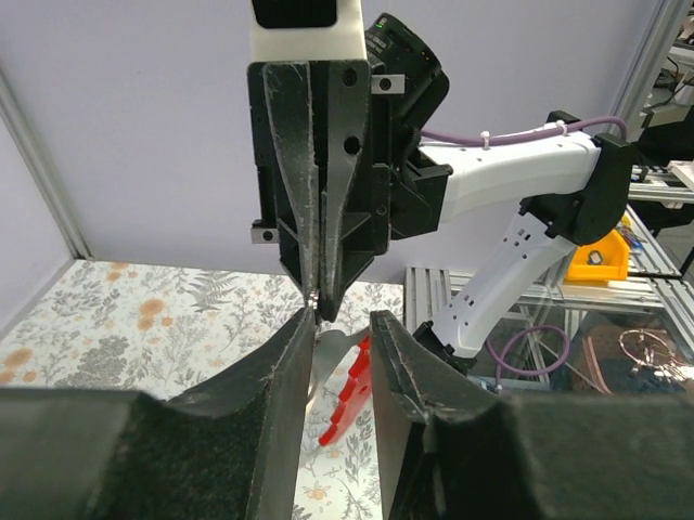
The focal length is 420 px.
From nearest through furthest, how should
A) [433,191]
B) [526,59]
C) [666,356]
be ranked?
[433,191] → [526,59] → [666,356]

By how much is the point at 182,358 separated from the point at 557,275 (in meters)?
0.722

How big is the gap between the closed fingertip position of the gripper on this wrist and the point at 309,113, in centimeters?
10.0

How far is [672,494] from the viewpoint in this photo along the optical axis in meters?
0.029

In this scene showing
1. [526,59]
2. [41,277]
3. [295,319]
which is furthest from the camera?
[41,277]

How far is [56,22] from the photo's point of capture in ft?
2.141

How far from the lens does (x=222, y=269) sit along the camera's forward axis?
94.4 cm

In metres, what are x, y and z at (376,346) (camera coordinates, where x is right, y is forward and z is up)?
(0.007, 0.115, -0.022)

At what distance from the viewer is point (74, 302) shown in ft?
2.641

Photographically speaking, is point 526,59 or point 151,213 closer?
point 526,59

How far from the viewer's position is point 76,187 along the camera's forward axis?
2.777ft

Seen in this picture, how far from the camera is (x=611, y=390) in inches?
26.75

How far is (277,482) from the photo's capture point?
0.253 feet

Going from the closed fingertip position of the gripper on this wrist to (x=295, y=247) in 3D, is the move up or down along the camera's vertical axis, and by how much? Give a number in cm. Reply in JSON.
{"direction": "up", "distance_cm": 2.8}

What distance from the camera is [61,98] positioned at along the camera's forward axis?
72.9cm

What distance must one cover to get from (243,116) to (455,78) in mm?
354

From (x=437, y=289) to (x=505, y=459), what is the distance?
0.831m

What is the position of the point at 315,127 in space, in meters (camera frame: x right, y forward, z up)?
(-0.016, 0.195, 0.064)

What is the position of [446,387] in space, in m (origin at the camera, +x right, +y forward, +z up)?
(0.018, 0.079, -0.023)

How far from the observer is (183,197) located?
83.6 centimetres

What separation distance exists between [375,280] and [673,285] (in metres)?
0.618

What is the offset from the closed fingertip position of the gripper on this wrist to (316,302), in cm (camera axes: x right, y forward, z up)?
(-0.9, 1.2, 0.5)

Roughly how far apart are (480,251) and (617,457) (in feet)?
2.839

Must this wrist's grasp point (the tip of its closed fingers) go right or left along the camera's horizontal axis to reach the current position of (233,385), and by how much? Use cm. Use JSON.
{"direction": "left", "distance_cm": 1.8}

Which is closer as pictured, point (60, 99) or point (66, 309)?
point (60, 99)

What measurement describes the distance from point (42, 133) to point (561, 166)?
2.871ft

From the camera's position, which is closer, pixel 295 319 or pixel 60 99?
pixel 295 319
